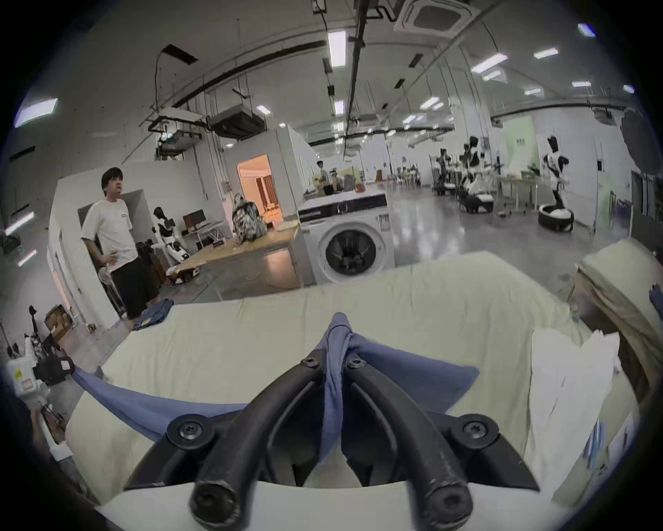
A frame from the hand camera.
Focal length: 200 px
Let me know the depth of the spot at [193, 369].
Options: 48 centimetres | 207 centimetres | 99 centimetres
48 centimetres
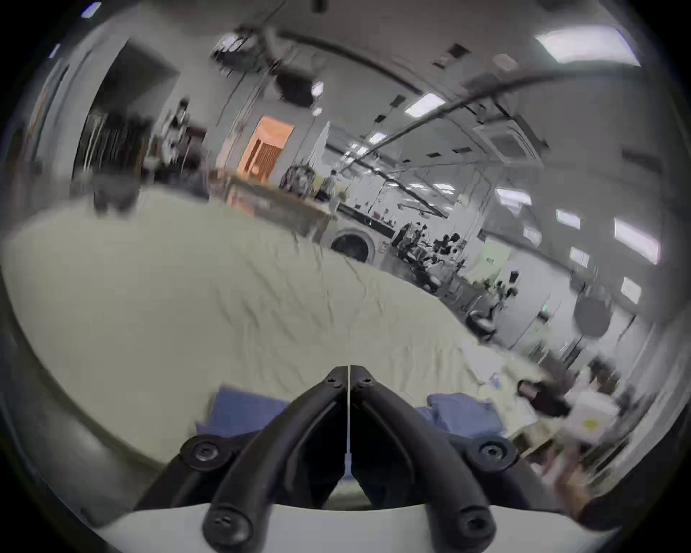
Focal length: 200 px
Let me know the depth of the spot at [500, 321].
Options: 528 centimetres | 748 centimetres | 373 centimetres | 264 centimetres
373 centimetres
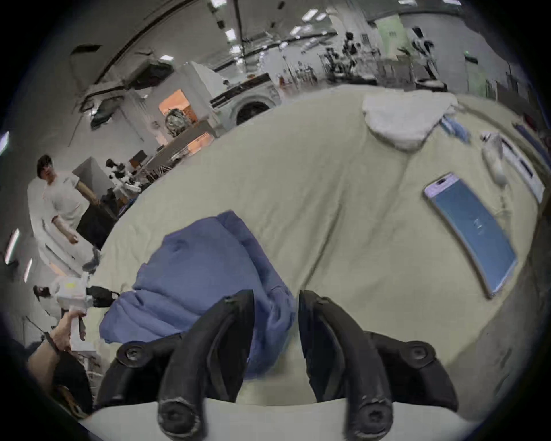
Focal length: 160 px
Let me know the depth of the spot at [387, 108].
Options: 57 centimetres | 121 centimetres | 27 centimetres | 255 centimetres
27 centimetres
